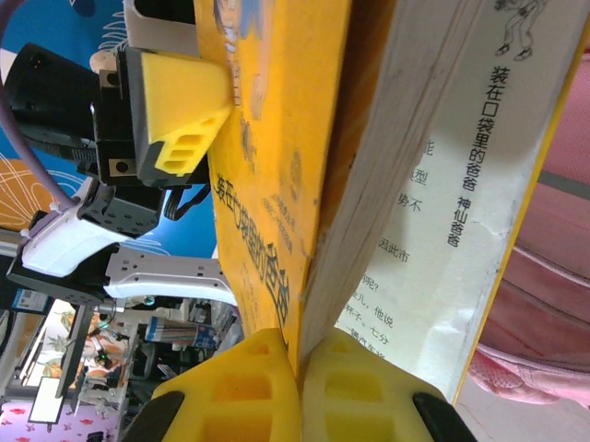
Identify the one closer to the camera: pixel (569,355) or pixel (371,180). Pixel (371,180).
